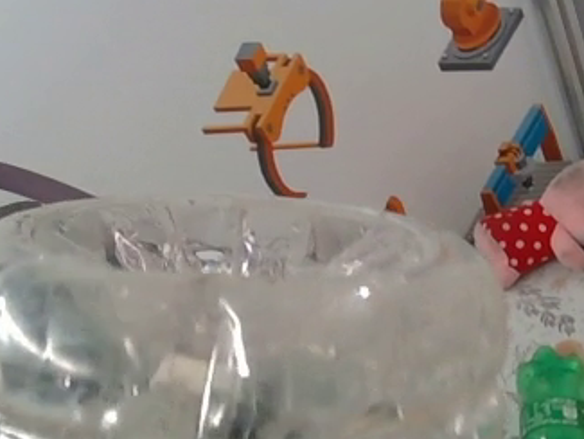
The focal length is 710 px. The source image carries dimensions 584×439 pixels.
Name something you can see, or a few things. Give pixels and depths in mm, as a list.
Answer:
- green bottle (557, 427): 549 mm

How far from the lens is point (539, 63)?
35.67 inches

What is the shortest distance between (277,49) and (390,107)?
0.517ft

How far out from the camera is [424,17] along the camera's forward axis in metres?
0.83

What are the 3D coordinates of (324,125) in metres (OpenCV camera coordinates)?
(0.037, -0.107, 0.821)

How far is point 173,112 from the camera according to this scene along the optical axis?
75.1 cm

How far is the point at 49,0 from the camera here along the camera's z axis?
0.68m

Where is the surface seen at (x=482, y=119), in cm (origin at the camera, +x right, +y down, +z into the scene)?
(23.8, -12.3, 89.9)

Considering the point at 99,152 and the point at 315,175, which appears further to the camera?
the point at 315,175

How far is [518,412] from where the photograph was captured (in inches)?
25.57

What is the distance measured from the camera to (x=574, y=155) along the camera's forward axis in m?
0.97

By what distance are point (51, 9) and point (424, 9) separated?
409mm

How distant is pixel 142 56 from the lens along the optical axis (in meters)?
0.72

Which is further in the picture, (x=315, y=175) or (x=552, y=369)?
(x=315, y=175)

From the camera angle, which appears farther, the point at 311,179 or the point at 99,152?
the point at 311,179

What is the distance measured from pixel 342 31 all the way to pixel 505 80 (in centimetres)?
23.4

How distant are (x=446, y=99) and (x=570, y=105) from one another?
190mm

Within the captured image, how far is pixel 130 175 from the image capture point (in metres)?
0.75
